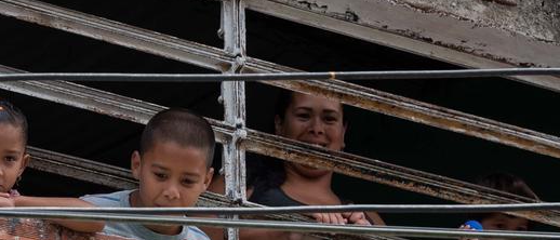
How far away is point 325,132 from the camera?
6.60m

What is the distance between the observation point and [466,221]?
24.9 ft

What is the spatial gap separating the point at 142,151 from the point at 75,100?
36 centimetres

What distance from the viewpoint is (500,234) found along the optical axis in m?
4.48

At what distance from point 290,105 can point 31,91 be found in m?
1.13

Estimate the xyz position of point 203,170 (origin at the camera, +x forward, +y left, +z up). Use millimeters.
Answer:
(5658, 240, -158)

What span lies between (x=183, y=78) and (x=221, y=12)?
2.18 metres

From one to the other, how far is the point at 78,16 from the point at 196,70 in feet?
3.07

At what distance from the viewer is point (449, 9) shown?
664 centimetres

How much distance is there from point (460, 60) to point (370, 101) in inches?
21.9

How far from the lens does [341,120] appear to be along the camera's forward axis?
6.66m

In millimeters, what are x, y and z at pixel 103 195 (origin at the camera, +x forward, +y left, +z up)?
(5797, 570, -243)

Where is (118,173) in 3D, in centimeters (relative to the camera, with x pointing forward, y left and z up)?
(599, 54, -18)

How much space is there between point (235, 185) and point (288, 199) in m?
0.35

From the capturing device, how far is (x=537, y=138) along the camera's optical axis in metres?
6.69

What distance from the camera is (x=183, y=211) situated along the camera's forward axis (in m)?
4.27

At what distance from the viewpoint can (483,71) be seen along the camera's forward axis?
182 inches

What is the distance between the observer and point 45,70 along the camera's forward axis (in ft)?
28.7
